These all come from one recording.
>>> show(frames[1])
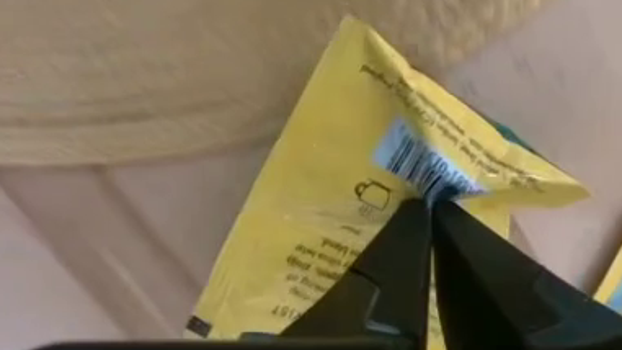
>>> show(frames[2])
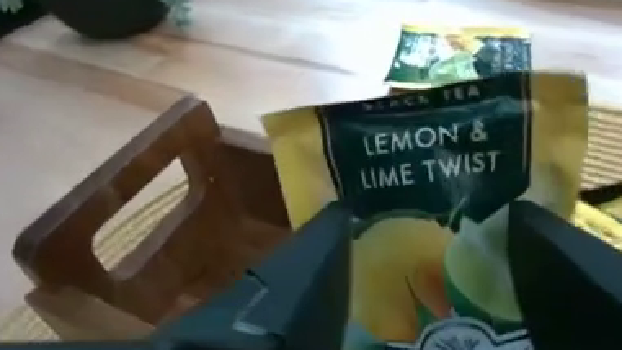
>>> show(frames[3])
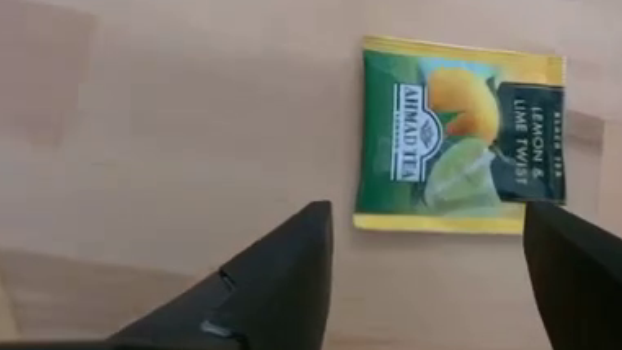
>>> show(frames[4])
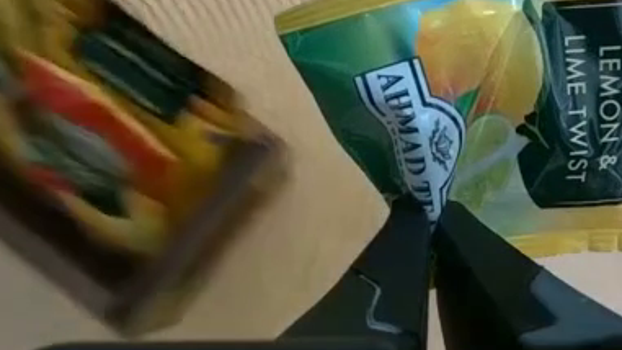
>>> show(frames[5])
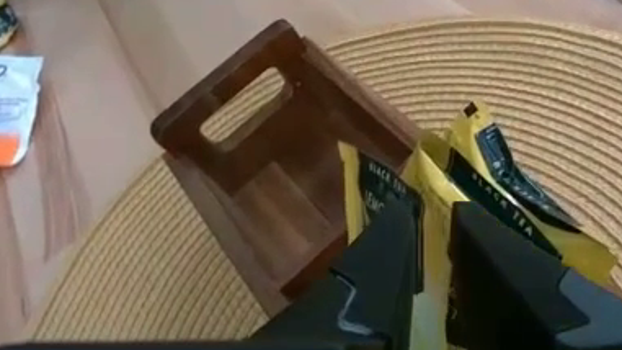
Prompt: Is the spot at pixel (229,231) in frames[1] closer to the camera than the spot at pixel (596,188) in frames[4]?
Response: No.

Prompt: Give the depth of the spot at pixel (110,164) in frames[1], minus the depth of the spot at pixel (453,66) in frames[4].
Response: 3.6 centimeters.

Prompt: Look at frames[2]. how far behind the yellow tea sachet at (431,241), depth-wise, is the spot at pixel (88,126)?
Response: About 20.7 centimeters.

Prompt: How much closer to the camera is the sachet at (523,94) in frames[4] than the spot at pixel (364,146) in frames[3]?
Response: 7.8 centimeters.

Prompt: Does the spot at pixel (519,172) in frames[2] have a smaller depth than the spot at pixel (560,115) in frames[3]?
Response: Yes.

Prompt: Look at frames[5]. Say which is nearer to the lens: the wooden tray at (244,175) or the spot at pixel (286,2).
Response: The wooden tray at (244,175).

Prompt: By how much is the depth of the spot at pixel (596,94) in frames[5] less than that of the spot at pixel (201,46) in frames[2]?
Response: 13.7 centimeters.

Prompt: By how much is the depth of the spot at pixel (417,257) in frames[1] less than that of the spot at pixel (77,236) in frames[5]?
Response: 21.9 centimeters.

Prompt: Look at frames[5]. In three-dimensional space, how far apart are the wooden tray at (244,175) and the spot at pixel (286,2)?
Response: About 13.2 centimeters.

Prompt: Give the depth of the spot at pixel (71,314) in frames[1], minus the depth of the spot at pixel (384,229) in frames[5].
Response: 5.5 centimeters.

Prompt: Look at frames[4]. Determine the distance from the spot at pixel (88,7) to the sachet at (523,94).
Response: About 18.0 centimeters.

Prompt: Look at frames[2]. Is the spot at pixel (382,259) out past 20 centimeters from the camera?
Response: No.

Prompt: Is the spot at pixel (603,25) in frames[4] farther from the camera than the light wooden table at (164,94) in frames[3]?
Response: No.

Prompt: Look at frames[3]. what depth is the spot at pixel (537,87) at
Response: About 18.5 centimeters.

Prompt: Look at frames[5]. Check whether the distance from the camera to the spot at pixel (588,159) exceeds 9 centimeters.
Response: Yes.

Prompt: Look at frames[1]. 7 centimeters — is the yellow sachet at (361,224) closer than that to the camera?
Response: No.

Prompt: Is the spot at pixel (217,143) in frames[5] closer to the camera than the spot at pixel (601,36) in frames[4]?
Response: No.

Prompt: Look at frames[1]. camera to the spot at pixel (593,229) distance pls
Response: About 12.3 centimeters.

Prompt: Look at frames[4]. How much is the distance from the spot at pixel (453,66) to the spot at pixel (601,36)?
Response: About 3.2 centimeters.

